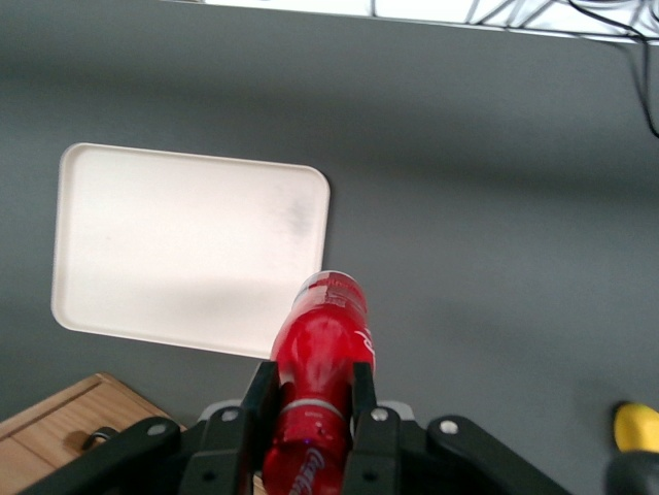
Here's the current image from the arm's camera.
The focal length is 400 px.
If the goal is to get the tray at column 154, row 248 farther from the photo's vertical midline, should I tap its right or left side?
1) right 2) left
1) right
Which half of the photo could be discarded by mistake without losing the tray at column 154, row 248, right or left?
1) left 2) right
2) right
